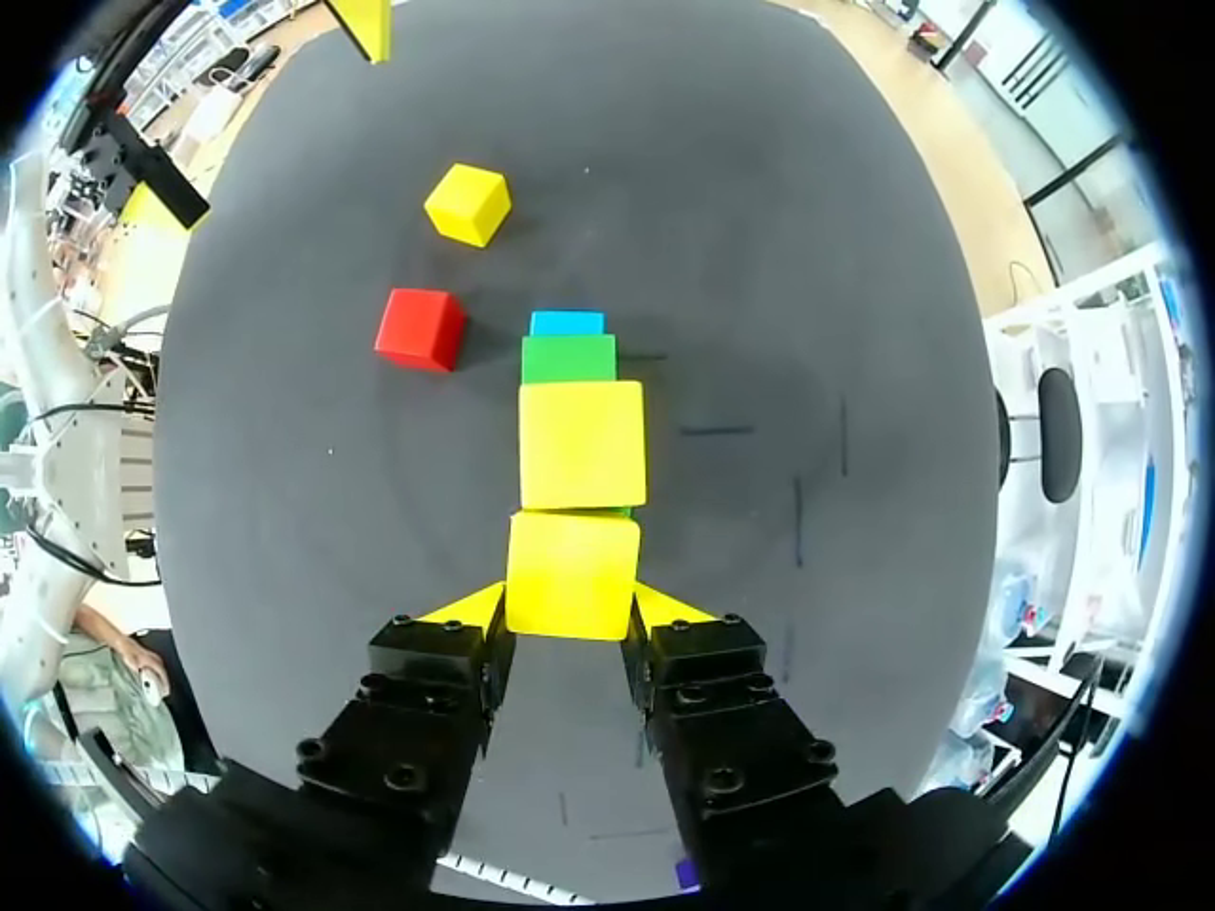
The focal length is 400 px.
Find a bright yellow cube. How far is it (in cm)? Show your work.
Position in the image: (579, 427)
Opposite edges: (580, 382), (584, 507)
Apparent size = √((584 − 580)² + (507 − 382)²) = 125 px
Actual size ≈ 3.0 cm
Depth = focal length × actual size / apparent size = 400 × 3.0 / 125 = 9.6 cm
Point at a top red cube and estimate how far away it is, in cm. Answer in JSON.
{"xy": [420, 336], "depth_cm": 15.7}
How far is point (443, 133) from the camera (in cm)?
19.4
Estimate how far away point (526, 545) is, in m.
0.093
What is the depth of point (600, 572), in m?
0.091
